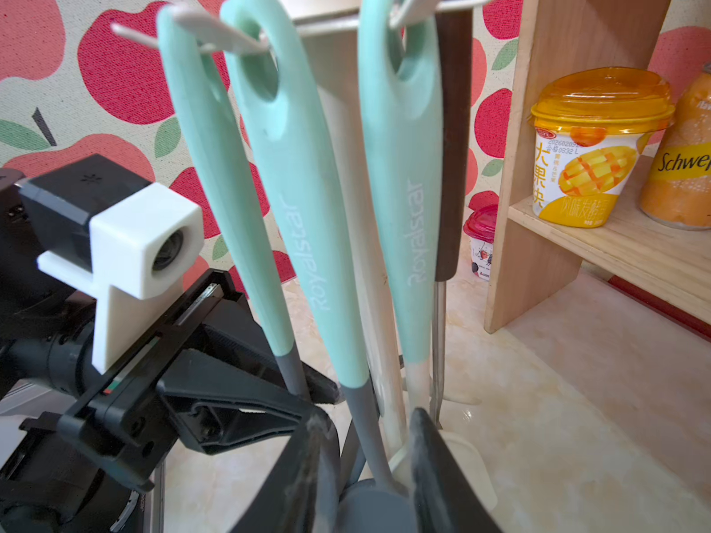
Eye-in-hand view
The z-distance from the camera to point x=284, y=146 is 61 mm.
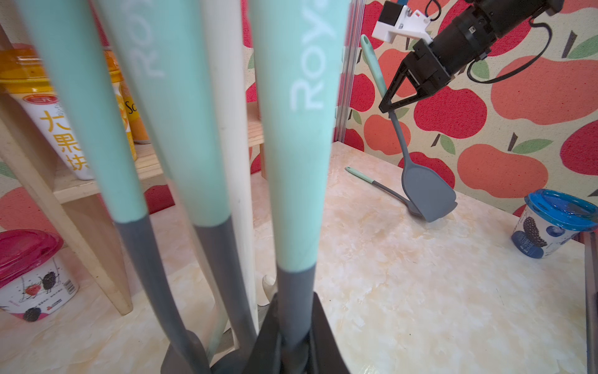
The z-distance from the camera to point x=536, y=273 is 399 mm.
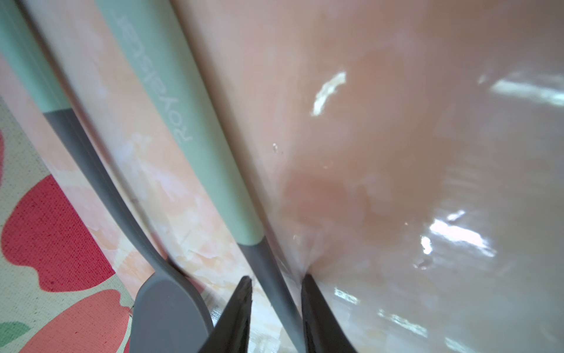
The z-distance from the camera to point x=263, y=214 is 85 mm.
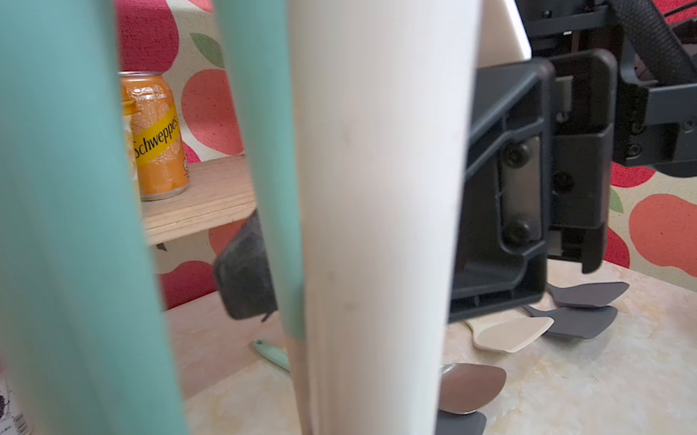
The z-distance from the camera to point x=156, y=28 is 533 mm.
